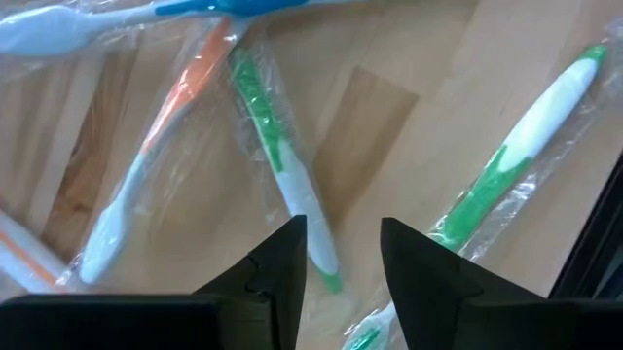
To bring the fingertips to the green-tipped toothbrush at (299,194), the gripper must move 1.6 cm left, 0.5 cm up and 2.1 cm forward.
